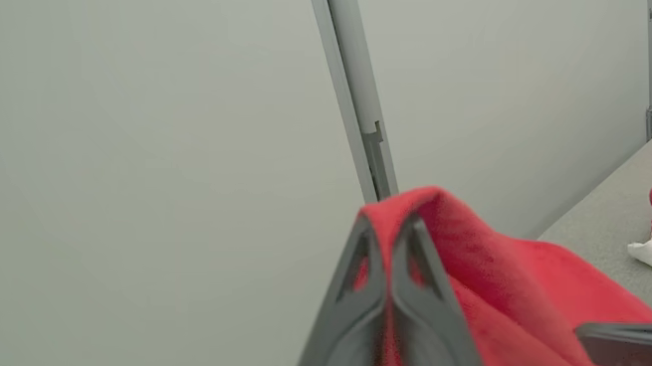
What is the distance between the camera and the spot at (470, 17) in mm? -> around 839 millimeters
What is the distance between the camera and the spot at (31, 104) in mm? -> around 496 millimeters
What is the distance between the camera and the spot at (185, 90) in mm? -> around 577 millimeters
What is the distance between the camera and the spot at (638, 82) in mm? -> around 1301 millimeters
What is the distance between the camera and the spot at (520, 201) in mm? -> around 1009 millimeters
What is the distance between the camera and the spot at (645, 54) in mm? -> around 1310 millimeters
